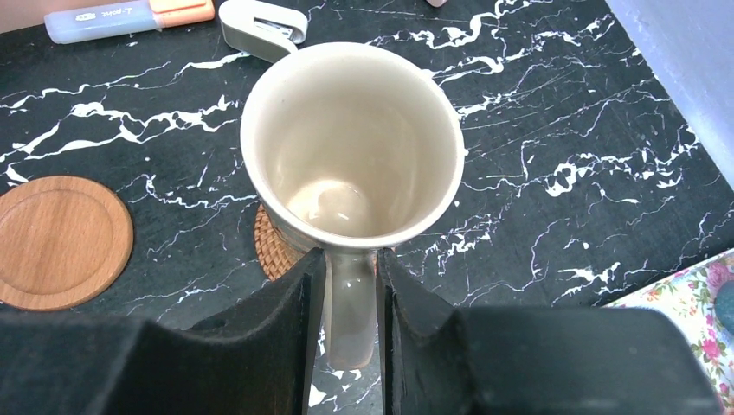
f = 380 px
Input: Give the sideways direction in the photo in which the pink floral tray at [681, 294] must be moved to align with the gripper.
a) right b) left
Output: b)
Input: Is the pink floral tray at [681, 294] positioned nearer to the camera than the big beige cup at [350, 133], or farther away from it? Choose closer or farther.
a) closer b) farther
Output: b)
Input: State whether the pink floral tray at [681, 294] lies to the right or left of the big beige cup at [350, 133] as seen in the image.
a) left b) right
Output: b)
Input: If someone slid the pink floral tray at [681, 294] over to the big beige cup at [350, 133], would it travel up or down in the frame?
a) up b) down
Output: a)
